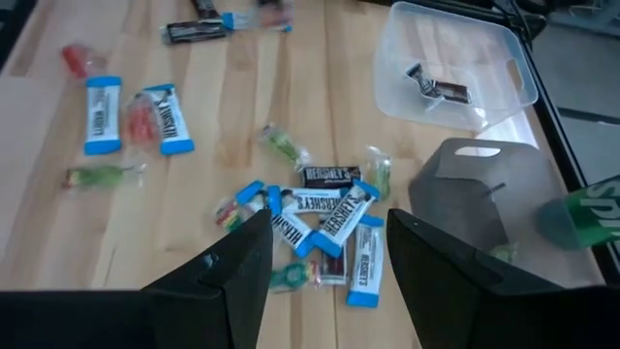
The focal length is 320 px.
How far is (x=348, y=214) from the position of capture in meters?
0.336

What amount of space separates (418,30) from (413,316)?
1.785ft

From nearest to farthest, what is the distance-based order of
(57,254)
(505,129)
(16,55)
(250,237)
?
1. (250,237)
2. (57,254)
3. (16,55)
4. (505,129)

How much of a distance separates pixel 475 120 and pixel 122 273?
0.461 meters

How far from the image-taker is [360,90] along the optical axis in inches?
17.43

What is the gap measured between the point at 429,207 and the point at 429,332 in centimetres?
30.1

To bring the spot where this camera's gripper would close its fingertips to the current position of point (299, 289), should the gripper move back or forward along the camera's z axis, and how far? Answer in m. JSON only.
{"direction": "forward", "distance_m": 0.202}

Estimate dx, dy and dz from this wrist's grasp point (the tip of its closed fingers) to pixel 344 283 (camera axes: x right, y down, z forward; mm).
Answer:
(26, 93, 204)

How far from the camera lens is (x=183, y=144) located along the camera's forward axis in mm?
342

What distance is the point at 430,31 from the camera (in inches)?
21.09

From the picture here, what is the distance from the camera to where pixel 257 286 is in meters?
0.079

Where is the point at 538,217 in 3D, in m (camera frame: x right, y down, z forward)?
(0.288, 0.058, 0.391)

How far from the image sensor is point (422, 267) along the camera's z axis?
3.25 inches

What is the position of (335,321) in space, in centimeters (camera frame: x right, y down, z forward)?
(2.7, 14.5, 30.6)

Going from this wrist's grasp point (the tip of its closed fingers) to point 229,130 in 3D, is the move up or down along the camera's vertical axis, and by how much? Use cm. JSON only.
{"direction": "up", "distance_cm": 6.7}

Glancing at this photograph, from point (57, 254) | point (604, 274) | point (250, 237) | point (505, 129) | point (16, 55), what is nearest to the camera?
point (250, 237)

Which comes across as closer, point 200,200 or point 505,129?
point 200,200

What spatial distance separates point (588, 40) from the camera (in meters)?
2.255

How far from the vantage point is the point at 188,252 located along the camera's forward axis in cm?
30.3

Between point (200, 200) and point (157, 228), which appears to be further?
point (200, 200)

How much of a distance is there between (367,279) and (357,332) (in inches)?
1.98

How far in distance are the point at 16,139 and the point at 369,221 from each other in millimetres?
369

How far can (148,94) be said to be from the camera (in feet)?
1.160

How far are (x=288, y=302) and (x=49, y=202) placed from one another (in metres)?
0.245

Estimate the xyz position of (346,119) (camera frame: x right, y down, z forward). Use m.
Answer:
(0.050, -0.068, 0.415)

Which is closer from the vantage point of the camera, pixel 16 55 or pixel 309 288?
pixel 309 288

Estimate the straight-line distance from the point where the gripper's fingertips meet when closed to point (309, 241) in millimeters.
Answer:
223
